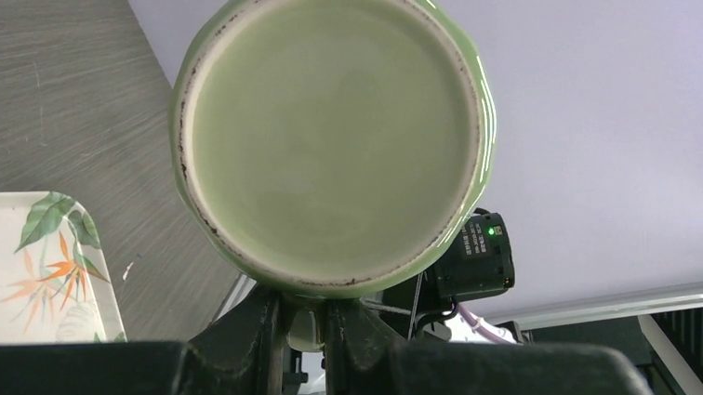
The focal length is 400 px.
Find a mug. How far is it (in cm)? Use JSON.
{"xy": [332, 111], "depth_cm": 8.9}
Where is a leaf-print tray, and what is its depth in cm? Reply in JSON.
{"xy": [14, 287], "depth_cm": 35.8}
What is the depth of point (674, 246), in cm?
65.7
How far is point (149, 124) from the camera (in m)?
0.585
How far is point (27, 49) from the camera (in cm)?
43.0
